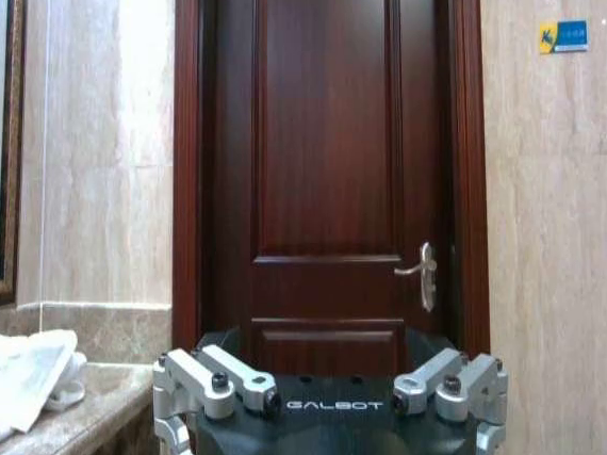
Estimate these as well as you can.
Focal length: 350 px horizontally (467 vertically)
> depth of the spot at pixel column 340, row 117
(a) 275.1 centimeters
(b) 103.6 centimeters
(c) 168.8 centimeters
b
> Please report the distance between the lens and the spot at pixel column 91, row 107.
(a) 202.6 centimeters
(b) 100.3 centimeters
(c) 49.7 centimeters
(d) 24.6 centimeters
b
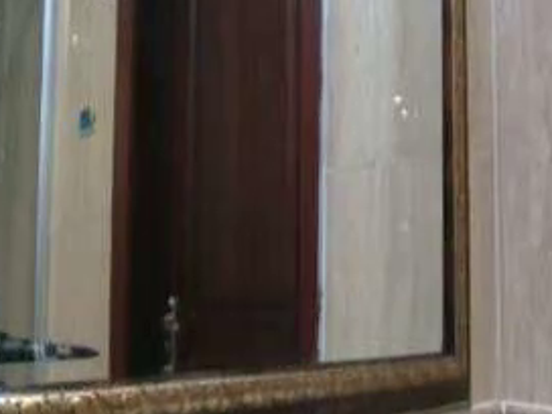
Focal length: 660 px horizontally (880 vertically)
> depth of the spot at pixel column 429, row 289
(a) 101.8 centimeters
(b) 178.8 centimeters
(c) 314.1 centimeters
a
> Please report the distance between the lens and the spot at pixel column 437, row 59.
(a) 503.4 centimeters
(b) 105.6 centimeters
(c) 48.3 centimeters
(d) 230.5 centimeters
b
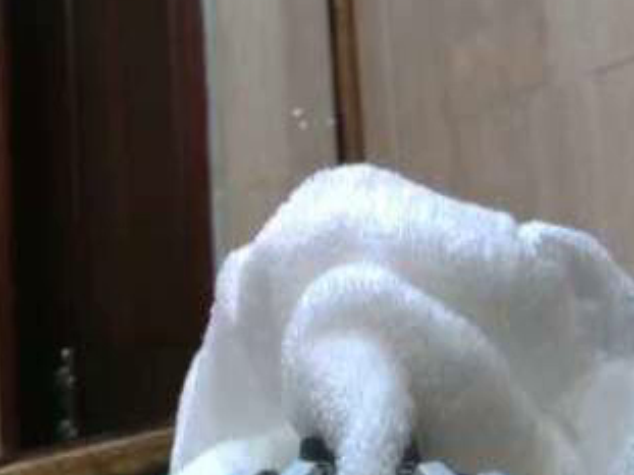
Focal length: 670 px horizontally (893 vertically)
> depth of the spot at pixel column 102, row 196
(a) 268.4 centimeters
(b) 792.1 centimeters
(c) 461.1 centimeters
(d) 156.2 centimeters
d
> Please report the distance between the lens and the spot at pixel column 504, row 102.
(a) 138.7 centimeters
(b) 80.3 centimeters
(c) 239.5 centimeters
b
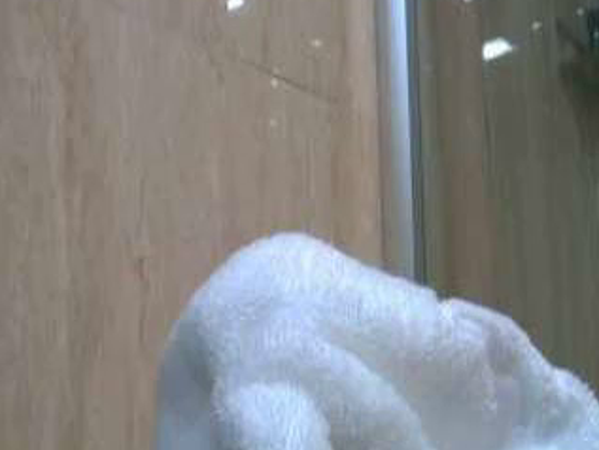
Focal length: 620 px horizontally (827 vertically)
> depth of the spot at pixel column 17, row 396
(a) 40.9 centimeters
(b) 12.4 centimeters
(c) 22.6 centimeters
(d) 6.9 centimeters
a
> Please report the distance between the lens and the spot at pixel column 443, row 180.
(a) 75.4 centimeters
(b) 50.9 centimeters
a
